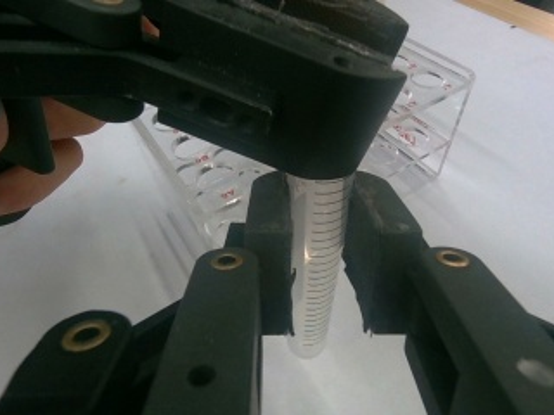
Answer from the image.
The spot at pixel [170, 189] has a depth from the camera of 248 millimeters.
The image puts the spot at pixel [125, 296] at a depth of 199 millimeters.
The real-world distance between the spot at pixel [258, 144] and the spot at pixel [461, 274] is approximately 49 millimeters.
The spot at pixel [511, 220] has a depth from the camera of 211 millimeters.
